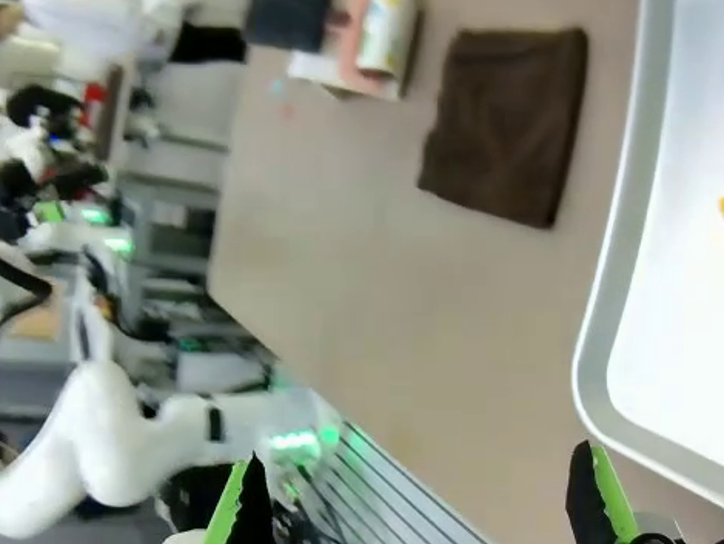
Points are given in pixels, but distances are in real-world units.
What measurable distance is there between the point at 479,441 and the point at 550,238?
0.583 feet

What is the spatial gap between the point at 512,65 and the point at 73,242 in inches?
82.96

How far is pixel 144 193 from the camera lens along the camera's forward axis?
2087 mm

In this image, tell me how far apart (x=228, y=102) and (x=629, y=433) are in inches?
168.31

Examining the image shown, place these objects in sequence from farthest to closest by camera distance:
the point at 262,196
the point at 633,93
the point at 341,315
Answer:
the point at 262,196, the point at 341,315, the point at 633,93

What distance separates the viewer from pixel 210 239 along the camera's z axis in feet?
7.53

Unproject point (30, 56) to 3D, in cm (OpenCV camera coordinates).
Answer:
(-337.6, -231.2, 483.7)

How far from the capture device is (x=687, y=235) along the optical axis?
0.33 m

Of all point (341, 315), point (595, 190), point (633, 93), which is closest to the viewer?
point (633, 93)

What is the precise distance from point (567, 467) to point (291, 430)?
580 millimetres

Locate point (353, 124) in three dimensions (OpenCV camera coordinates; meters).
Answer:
(-0.008, -0.174, 0.648)

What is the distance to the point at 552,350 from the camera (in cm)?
40.8

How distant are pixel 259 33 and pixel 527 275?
0.36m

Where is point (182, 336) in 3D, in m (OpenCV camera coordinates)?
(-0.743, 0.266, 2.240)

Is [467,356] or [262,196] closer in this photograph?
[467,356]

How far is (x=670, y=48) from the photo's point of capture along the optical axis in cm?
33.3

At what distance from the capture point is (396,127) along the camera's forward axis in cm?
58.2

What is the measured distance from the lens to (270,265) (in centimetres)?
79.5

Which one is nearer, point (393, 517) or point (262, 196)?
point (393, 517)

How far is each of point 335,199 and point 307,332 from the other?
168mm

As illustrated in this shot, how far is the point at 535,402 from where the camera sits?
1.357ft

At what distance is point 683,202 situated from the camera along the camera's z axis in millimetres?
329

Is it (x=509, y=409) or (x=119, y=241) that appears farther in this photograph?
(x=119, y=241)
